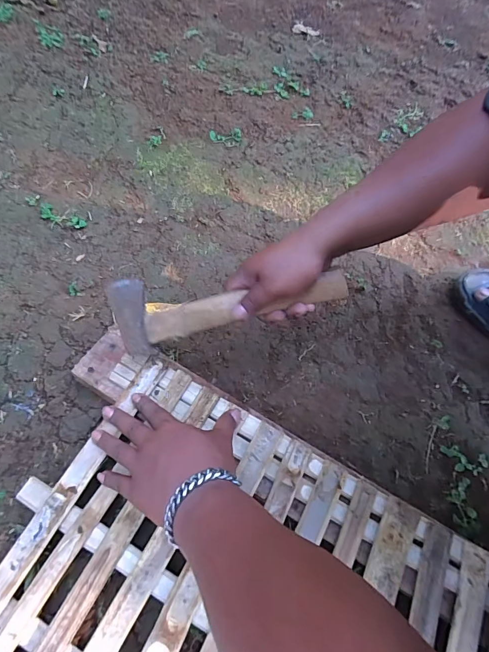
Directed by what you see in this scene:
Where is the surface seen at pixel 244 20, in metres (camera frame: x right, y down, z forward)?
(0.000, -0.918, 1.043)

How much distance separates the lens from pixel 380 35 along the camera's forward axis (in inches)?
40.76

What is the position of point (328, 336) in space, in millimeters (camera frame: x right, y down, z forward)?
(131, 15, 579)

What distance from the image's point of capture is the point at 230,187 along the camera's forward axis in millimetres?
685

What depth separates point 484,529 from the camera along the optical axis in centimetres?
48.8

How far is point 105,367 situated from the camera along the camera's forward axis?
46.6 cm

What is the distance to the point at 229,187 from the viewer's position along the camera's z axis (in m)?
0.685

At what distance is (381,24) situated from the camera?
1052mm

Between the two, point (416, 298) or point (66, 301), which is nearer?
point (66, 301)

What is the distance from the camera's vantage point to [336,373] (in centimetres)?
55.4

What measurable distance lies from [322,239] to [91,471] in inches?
13.98

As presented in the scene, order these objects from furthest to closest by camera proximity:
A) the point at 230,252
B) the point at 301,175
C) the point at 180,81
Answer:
the point at 180,81
the point at 301,175
the point at 230,252

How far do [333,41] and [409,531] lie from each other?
46.18 inches

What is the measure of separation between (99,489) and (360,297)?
0.474m

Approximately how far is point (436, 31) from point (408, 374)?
115.9 cm

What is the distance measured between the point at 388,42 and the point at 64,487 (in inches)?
52.40

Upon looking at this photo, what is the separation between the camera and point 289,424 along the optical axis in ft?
1.690

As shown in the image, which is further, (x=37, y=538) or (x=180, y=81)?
(x=180, y=81)

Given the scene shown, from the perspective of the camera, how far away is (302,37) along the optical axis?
3.260ft

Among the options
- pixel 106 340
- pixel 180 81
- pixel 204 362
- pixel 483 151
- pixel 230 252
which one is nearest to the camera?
pixel 483 151

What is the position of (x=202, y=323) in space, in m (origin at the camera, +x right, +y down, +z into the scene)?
(-0.051, -0.004, 0.426)

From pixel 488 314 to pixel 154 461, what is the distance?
551 millimetres

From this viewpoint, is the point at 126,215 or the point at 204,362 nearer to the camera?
the point at 204,362
